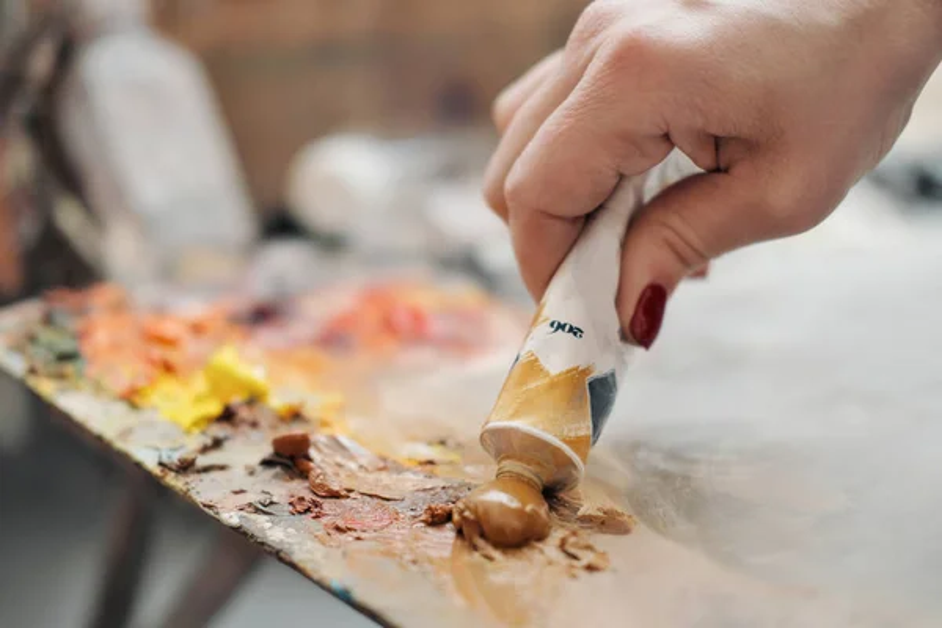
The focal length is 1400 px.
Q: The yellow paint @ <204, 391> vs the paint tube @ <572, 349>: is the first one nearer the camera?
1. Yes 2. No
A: 2. No
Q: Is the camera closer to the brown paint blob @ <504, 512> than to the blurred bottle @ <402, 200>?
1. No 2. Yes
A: 2. Yes
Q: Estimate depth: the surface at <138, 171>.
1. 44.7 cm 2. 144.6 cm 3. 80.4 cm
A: 3. 80.4 cm
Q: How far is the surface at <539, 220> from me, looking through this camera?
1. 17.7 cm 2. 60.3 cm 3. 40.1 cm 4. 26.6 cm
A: 3. 40.1 cm
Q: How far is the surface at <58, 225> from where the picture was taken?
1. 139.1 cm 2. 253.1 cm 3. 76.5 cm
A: 3. 76.5 cm
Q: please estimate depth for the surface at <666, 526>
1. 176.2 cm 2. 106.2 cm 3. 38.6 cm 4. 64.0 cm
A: 3. 38.6 cm
